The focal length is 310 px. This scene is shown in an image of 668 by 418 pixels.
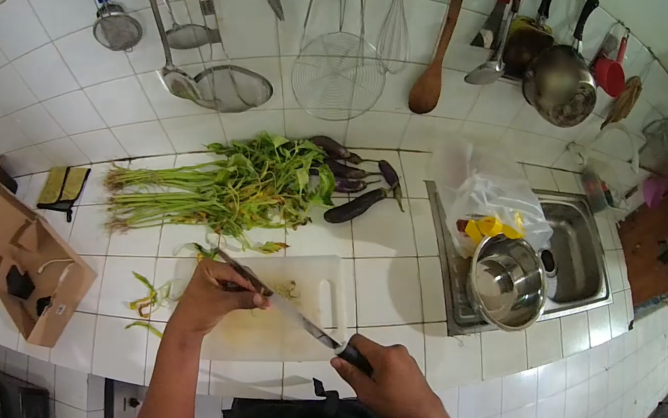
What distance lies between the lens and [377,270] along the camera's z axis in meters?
0.696

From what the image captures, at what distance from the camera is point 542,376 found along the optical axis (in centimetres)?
138.5

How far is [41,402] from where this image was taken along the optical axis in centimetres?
49.1

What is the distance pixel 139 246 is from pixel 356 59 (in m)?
0.657

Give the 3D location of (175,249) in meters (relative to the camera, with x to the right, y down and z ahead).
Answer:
(-0.369, 0.093, 0.660)

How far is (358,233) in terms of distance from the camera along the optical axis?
733mm

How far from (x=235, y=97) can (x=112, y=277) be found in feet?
1.704

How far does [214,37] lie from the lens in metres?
0.458

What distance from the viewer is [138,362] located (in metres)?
0.523

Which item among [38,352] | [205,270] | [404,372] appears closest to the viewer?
[404,372]

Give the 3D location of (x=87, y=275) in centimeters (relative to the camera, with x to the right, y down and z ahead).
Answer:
(-59.4, 15.4, 57.6)

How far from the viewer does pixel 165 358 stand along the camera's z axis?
31.9 cm

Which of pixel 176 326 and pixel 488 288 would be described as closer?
pixel 176 326

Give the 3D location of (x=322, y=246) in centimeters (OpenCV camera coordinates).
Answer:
(-2.5, 8.3, 70.5)

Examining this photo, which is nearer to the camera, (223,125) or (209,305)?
(209,305)

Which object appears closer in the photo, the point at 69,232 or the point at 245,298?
the point at 245,298

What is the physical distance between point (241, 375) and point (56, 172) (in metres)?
0.859

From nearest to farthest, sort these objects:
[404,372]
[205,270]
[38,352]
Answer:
[404,372] < [205,270] < [38,352]

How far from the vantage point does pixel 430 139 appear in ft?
2.652

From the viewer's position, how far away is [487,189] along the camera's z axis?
24.83 inches

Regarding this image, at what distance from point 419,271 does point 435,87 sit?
0.410 metres

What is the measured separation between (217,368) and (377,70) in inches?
26.63

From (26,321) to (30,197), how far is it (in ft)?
1.680
